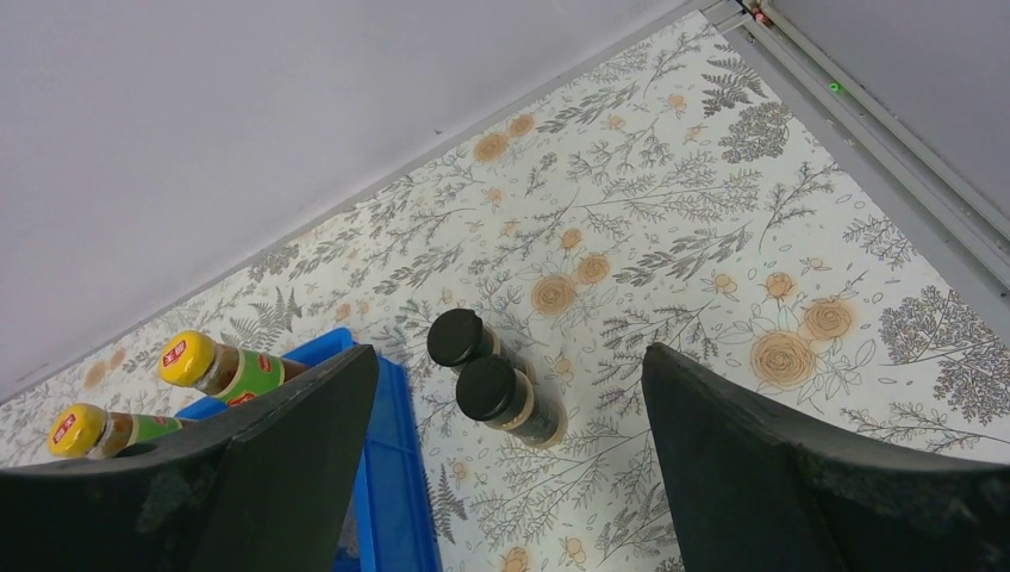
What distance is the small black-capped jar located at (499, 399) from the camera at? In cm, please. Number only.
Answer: 30.6
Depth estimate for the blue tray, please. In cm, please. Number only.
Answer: 34.6
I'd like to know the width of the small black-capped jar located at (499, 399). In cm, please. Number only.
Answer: 3.6
